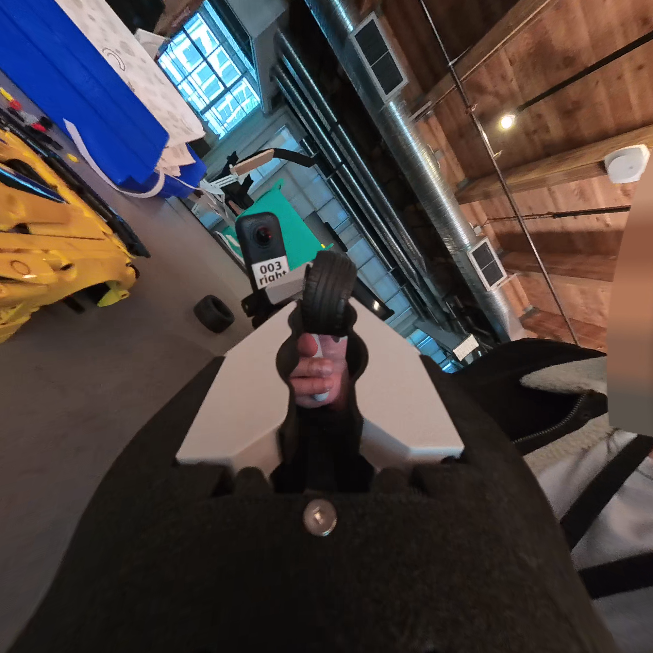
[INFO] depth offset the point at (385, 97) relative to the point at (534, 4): 1.11m
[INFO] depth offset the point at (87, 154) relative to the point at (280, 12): -3.78m
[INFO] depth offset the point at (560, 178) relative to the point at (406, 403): 2.37m
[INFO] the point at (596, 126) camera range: 2.31m
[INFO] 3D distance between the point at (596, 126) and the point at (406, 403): 3.61m
